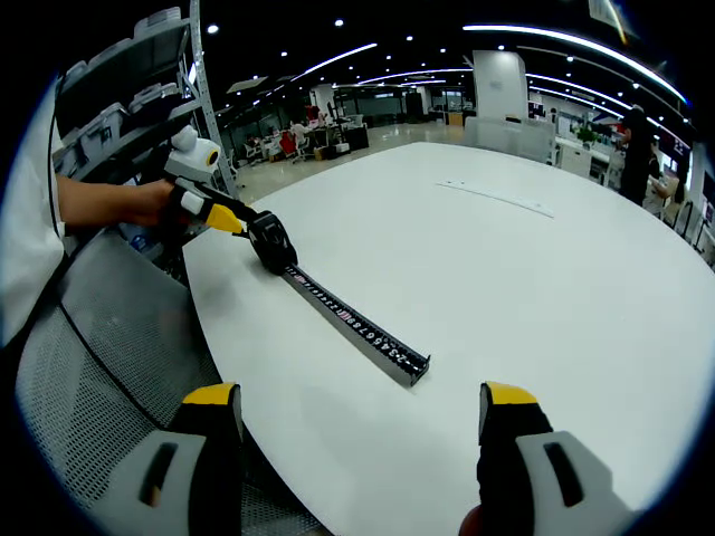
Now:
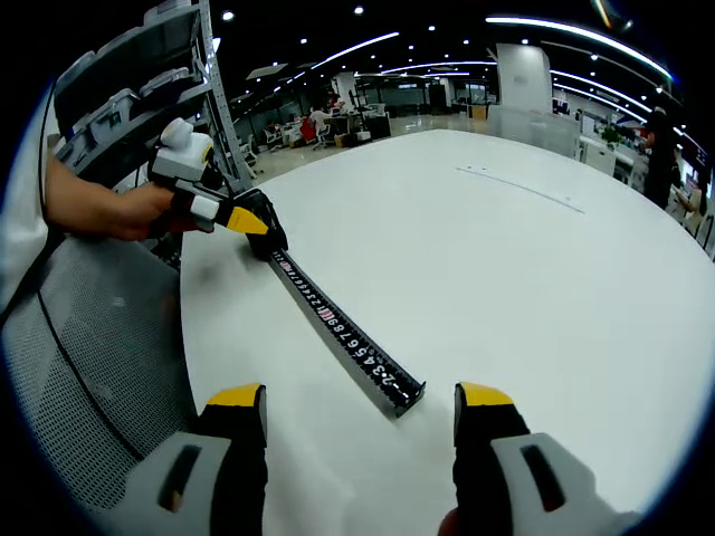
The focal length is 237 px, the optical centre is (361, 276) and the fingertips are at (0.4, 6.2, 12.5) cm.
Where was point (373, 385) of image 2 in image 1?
[391, 363]
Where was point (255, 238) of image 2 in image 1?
[268, 254]
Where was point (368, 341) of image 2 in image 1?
[382, 332]
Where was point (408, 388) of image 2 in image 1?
[417, 363]
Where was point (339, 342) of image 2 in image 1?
[359, 335]
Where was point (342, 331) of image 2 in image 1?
[360, 327]
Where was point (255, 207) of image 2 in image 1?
[269, 227]
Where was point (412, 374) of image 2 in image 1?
[419, 352]
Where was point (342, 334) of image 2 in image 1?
[360, 329]
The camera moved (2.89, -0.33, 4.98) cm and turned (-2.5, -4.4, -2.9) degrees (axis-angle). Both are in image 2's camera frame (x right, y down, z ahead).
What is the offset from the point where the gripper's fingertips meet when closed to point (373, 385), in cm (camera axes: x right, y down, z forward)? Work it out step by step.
Match in image 1: (391, 363)
Lens distortion: small
With the camera's turn undone = (391, 363) rotated by (2.5, 4.4, 2.9) degrees = (405, 354)
Parallax in x = 405 - 373 = 32 px
Pixels from centre = 405 - 361 = 44 px
Depth = (focal length * move right - pixels from centre * move ahead) / parallax = (237 * 2.89 - 44 * 4.98) / 32 = (684.93 - 219.12) / 32 = 465.81 / 32 = 14.6 cm
Right of the camera ≈ 0.8 cm
Down from the camera ≈ 7.3 cm
From the fingertips = (right, down, depth) - fingertips = (0.8, 7.3, 14.6) - (0.4, 6.2, 12.5) = (0.4, 1.1, 2.1) cm
Between the fingers? no
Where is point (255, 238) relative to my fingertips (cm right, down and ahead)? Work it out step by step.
Match in image 1: (268, 254)
Lens distortion: too large to triangulate
Depth ≈ 28.1 cm
Right of the camera ≈ -13.7 cm
Down from the camera ≈ -4.9 cm
From the fingertips = (right, down, depth) - fingertips = (-13.7, -4.9, 28.1) - (0.4, 6.2, 12.5) = (-14.1, -11.1, 15.6) cm
Between the fingers? no
